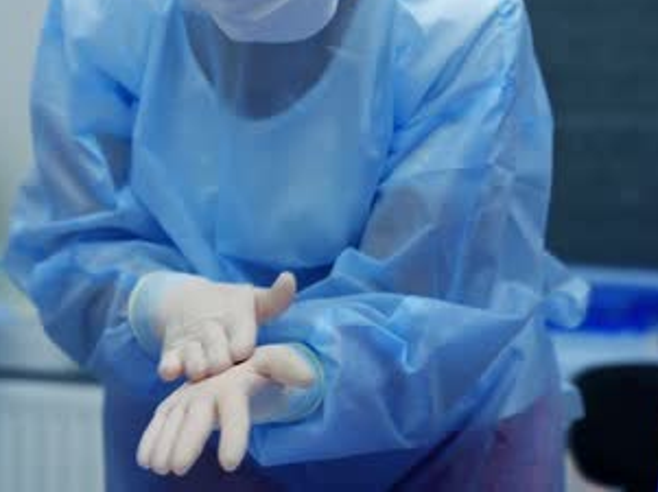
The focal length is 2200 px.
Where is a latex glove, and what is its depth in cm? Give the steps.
Position in the image: (230, 410)
Endpoints: (136, 460), (318, 361)
Apparent size = √((318 - 136)² + (460 - 361)²) = 207 px
True size ≈ 15.7 cm
Distance from the camera = focal length × true size / apparent size = 2200 × 15.7 / 207 = 166.9 cm
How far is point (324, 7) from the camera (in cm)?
188.6
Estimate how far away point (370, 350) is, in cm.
179.7
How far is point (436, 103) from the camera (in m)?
1.876
